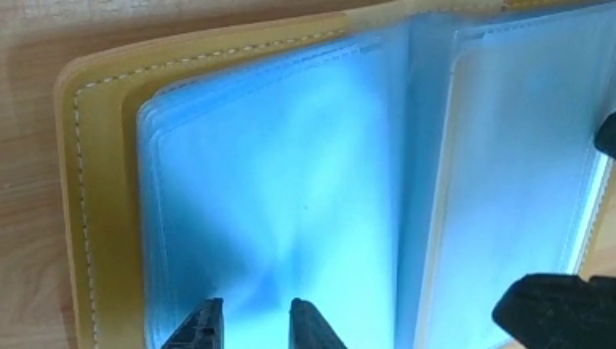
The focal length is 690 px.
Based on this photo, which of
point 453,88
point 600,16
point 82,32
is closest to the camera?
point 82,32

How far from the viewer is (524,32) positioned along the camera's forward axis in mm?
156

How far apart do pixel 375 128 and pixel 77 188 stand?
0.206 ft

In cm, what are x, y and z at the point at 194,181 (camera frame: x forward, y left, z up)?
(12.9, 2.1, -0.1)

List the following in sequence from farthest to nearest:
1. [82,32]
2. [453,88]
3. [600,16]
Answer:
[600,16], [453,88], [82,32]

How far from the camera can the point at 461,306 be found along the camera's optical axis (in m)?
0.178

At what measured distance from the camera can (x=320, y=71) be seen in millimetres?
136

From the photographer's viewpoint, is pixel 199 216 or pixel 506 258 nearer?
pixel 199 216

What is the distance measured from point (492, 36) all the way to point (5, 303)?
11.2 centimetres

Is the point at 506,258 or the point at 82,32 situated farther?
the point at 506,258

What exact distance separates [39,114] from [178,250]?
0.119 ft

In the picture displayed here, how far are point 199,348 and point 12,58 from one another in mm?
56

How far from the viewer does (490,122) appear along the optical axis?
0.523 ft

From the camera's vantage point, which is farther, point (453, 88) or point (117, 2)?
point (453, 88)

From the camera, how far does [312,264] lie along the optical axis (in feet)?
0.502

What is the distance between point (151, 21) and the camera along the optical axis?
0.398 ft

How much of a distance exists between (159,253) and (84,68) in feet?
0.123

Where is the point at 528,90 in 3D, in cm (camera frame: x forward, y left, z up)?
(16.4, -5.0, 1.9)

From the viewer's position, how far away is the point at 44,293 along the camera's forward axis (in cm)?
13.0

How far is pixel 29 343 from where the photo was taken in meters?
0.132

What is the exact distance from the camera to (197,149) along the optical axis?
0.416ft

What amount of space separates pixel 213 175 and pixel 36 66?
0.037 meters

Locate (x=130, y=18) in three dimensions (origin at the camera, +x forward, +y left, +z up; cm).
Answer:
(11.9, 3.1, 2.7)
